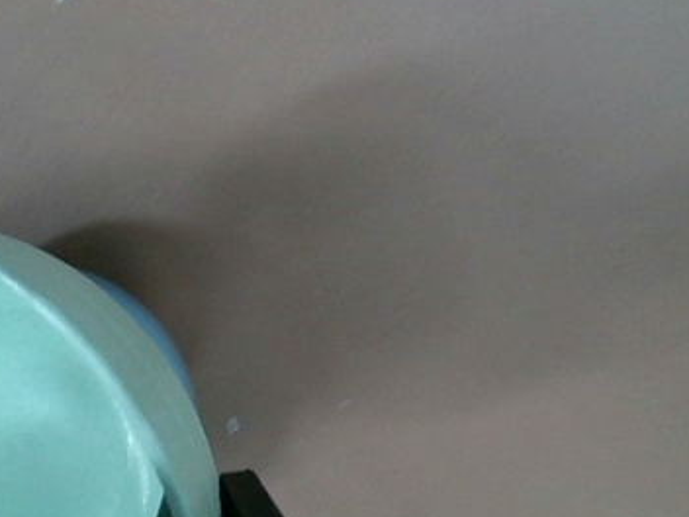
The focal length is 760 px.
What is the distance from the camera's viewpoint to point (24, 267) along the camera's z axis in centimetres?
12.9

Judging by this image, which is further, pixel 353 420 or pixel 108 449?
pixel 353 420

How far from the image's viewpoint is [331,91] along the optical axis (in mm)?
268

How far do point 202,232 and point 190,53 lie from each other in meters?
0.07

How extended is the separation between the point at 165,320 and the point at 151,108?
0.08 m

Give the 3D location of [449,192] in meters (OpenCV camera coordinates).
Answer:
(0.037, -0.024, 0.278)

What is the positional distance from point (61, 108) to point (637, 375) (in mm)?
237

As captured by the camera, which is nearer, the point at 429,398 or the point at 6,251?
the point at 6,251

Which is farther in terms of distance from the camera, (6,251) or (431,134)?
(431,134)

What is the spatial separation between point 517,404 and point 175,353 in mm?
133

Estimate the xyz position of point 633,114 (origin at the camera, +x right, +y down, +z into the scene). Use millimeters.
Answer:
(99, -50, 268)

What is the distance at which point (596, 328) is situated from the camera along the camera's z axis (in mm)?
291

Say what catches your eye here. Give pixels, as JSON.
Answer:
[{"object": "blue bowl", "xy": [153, 326]}]

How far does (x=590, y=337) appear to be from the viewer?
0.29 metres

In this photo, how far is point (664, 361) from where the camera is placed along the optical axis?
0.29 metres

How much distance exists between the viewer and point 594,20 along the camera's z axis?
26.0 cm

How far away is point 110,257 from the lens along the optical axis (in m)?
0.29

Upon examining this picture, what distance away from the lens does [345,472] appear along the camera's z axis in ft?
1.02
